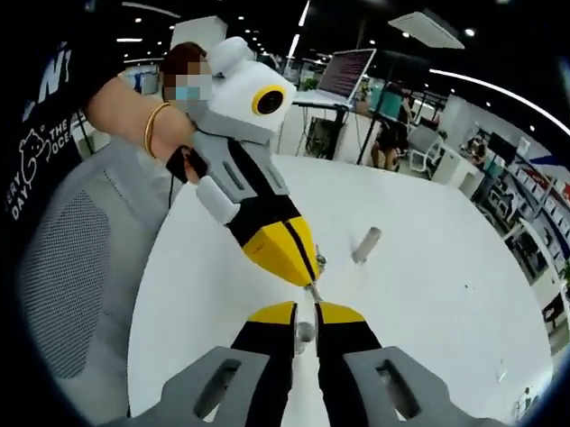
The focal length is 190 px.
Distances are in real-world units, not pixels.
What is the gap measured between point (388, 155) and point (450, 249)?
1.949 meters

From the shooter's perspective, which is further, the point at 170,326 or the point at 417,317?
the point at 417,317

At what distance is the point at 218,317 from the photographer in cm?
18.9

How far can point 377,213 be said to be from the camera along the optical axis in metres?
0.390

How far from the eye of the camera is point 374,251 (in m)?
0.301

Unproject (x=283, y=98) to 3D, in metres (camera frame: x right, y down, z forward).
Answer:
(-0.002, -0.089, 0.129)

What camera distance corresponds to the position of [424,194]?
1.722 feet

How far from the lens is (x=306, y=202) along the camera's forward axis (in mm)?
383

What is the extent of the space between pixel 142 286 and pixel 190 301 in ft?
0.261

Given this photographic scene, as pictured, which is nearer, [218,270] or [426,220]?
[218,270]

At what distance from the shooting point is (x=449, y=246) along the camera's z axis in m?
0.336

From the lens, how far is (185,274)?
223mm

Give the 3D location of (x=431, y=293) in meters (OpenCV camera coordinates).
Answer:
(0.251, 0.138, 0.235)

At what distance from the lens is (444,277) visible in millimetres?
262

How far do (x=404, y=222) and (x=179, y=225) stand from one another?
0.461 m

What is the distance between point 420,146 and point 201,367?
2690 mm

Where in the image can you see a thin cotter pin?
[313,285]

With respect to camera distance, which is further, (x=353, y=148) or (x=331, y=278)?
(x=353, y=148)
